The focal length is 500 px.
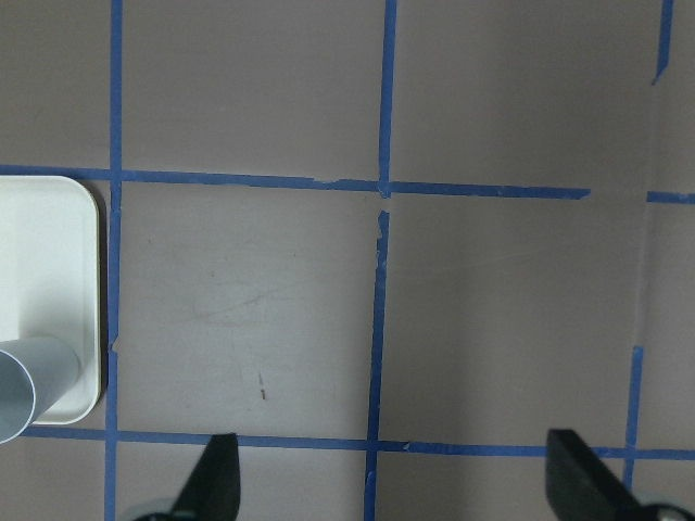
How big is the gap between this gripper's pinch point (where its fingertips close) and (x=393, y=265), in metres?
0.30

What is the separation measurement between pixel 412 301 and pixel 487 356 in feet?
0.28

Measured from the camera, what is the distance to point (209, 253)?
457 mm

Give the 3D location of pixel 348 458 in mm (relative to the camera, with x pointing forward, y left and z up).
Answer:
(472, 2, -184)

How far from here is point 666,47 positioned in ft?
1.47

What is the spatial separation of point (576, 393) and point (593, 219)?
16.2 centimetres

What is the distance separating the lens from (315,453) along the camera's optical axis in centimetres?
47.2

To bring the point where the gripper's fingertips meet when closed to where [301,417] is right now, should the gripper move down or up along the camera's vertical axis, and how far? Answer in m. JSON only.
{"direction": "down", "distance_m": 0.087}

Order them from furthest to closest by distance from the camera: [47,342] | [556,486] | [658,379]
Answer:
[658,379] > [47,342] > [556,486]

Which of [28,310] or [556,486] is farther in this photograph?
[28,310]

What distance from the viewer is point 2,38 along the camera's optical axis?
44.3cm

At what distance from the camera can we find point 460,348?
1.527 ft

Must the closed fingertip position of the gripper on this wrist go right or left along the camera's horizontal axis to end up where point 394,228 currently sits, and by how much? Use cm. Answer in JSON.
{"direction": "right", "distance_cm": 2.8}

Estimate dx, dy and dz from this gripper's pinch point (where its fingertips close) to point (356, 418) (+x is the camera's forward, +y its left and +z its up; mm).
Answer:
(309, 7, -88)

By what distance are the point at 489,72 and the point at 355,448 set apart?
0.36 m

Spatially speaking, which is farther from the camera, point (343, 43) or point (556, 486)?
point (343, 43)

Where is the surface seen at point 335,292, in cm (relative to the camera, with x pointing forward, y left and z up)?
(46.1, 1.4, -2.8)

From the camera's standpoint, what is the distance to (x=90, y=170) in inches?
17.77

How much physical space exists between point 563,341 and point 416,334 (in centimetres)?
13.6

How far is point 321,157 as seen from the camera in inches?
17.80

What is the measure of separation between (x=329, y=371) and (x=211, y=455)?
0.34m

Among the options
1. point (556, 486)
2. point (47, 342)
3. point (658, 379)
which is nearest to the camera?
point (556, 486)

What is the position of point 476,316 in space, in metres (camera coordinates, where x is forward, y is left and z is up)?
(0.463, -0.115, -0.050)

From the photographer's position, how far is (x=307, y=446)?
0.47m

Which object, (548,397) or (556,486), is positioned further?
(548,397)

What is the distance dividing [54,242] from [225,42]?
0.23m

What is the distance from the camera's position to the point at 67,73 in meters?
0.45
